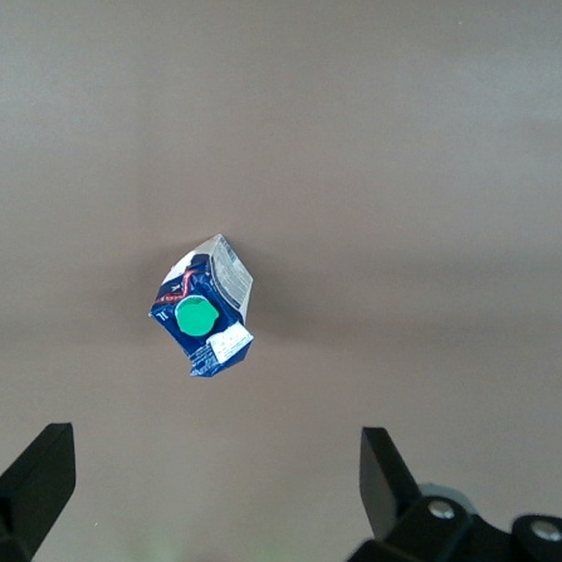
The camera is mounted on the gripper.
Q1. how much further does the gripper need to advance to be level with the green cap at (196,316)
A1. About 23.5 centimetres.

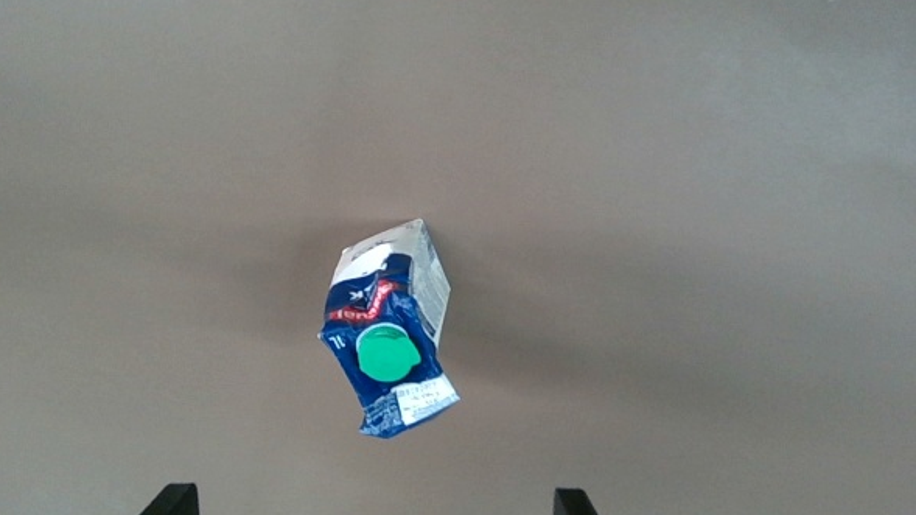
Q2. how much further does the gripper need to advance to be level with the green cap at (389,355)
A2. About 17.5 centimetres.

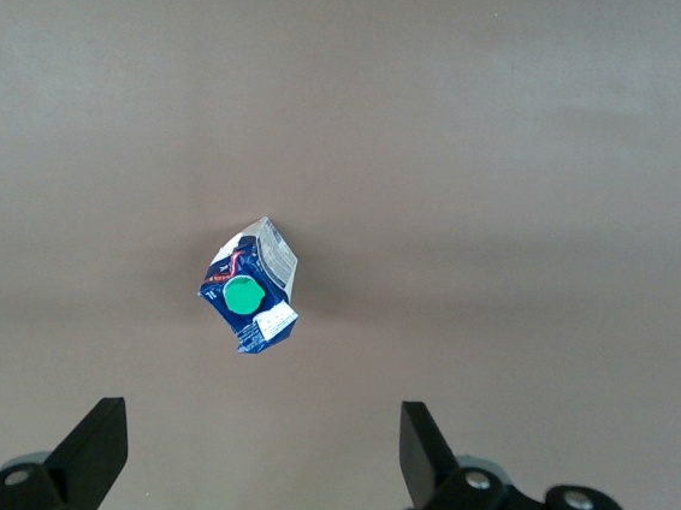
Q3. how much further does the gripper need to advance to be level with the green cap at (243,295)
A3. About 23.5 centimetres.

